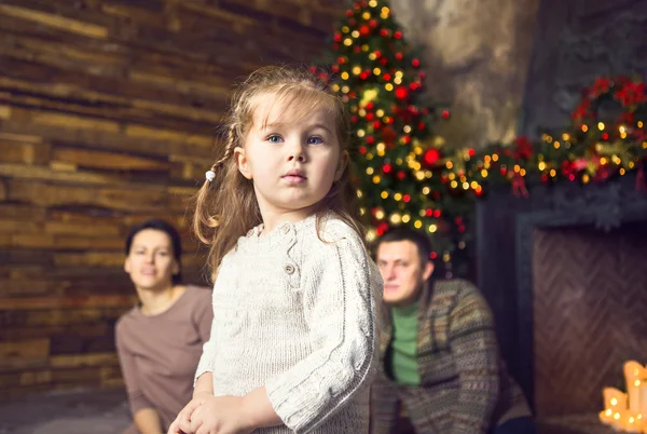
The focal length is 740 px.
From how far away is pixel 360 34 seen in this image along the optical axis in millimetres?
6055

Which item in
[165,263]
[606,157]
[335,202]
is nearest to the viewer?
[335,202]

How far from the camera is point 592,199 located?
15.7 ft

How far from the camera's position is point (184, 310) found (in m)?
3.05

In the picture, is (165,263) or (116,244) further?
(116,244)

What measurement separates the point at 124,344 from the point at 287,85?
6.45 feet

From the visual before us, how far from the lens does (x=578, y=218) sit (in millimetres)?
4883

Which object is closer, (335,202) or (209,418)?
(209,418)

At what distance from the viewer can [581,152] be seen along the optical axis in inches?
182

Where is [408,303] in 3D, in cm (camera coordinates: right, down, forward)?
(39, 40, 341)

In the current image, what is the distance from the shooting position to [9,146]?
495cm

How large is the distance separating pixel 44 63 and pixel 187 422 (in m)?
4.36

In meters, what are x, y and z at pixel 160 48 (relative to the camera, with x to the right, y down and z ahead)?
(-1.26, -1.31, 5.73)

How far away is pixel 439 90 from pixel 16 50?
136 inches

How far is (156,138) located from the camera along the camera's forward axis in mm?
5711

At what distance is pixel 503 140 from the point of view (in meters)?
6.03

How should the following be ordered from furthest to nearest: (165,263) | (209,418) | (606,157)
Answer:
(606,157) → (165,263) → (209,418)

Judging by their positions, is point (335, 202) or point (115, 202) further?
point (115, 202)

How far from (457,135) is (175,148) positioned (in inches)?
93.9

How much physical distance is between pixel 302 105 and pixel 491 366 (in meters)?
1.94

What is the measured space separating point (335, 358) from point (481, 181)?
14.0 ft

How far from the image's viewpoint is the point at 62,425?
163 inches

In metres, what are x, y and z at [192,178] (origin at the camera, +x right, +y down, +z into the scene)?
(-1.05, -0.31, 5.92)
